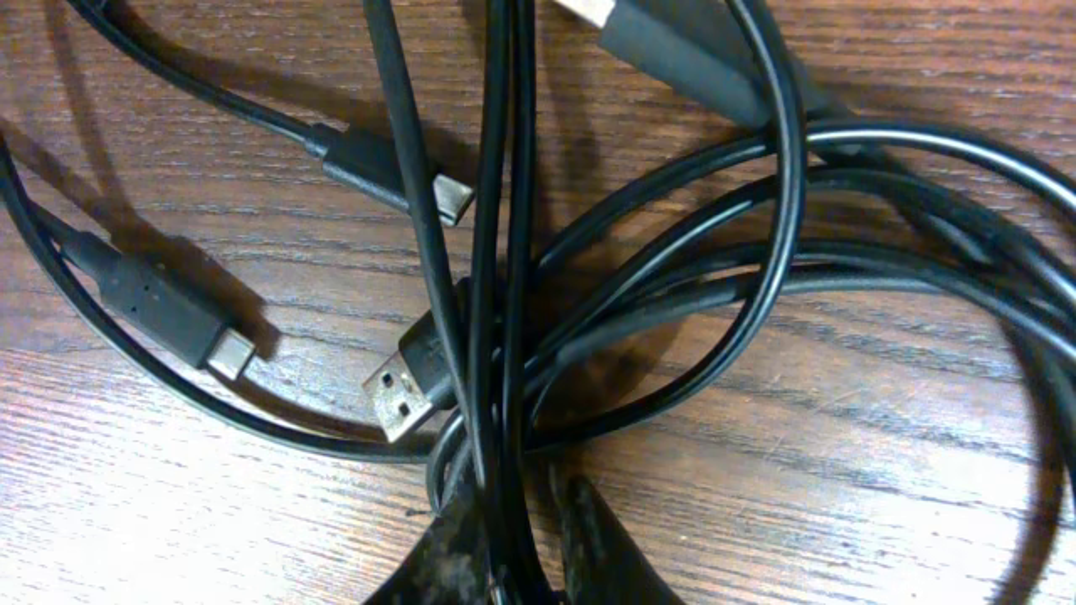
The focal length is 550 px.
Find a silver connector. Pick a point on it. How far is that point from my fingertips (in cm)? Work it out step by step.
Where the fingertips would meet: at (532, 501), depth ~ 9.5 cm
Silver connector: at (400, 404), depth ~ 10.0 cm
Forward = object depth - fingertip depth = 10.0 - 9.5 = 0.5 cm
Right of the fingertips ~ -2.4 cm
Down from the fingertips ~ -1.6 cm
Total distance = sqrt(forward**2 + right**2 + down**2) = sqrt(0.5**2 + (-2.4)**2 + (-1.6)**2) = 2.9 cm
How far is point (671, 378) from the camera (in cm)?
9.1
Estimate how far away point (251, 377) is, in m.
0.109
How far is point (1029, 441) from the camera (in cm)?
8.1
